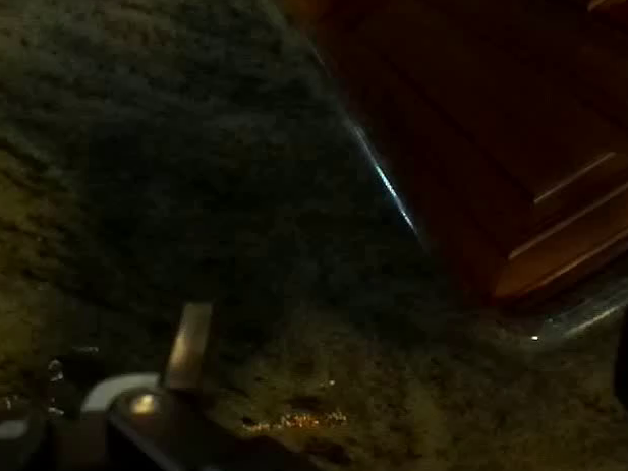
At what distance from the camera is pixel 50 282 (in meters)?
0.384

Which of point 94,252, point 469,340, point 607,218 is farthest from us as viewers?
point 607,218

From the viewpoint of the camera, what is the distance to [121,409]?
0.364 ft

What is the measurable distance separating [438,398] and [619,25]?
455 millimetres

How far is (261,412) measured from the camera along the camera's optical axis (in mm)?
463

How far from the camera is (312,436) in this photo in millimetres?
484

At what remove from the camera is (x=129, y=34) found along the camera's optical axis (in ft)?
1.088

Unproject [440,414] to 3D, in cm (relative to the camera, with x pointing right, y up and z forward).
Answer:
(8.3, -11.9, 50.0)

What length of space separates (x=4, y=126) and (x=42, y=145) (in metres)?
0.019

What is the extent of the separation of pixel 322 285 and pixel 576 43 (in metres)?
0.484

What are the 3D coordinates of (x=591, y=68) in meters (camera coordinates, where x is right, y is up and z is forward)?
(0.260, 0.156, 0.721)

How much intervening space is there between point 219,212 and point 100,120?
0.251 feet

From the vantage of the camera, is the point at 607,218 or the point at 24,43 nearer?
the point at 24,43

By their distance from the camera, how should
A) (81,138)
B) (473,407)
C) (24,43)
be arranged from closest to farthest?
(24,43), (81,138), (473,407)

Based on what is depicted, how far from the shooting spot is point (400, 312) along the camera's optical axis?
1.468 feet

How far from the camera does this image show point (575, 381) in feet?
1.681

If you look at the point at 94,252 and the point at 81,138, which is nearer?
the point at 81,138

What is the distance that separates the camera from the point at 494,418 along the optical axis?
0.514 metres

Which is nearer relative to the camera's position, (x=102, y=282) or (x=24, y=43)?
(x=24, y=43)

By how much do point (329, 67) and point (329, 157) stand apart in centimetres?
4.6

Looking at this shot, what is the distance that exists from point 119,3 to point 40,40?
3.9cm

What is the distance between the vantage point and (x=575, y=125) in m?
0.673

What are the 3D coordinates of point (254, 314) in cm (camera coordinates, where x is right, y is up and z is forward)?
(-3.4, -4.5, 42.4)
